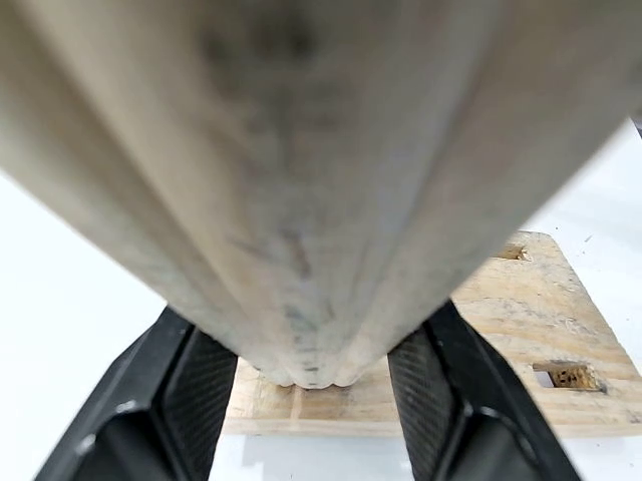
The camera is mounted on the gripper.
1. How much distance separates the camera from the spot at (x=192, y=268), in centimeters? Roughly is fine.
About 5 centimeters
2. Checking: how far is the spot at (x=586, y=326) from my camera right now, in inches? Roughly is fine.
About 6 inches
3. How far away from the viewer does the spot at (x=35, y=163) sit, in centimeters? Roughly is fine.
About 3 centimeters
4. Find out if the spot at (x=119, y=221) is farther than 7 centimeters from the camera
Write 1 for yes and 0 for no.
0
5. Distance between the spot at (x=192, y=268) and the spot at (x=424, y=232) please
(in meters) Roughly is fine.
About 0.03 meters
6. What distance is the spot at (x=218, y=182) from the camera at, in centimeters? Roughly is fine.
About 3 centimeters
